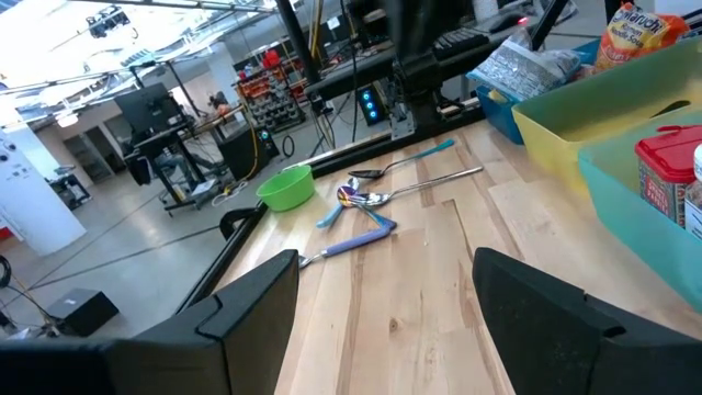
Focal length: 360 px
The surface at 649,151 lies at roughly 0.255 meters from the camera.
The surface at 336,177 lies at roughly 0.759 meters from the camera.
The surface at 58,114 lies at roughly 4.837 meters from the camera.
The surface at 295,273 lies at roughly 0.101 meters from the camera.
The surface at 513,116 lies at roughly 0.513 meters from the camera.
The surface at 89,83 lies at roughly 4.814 meters from the camera.
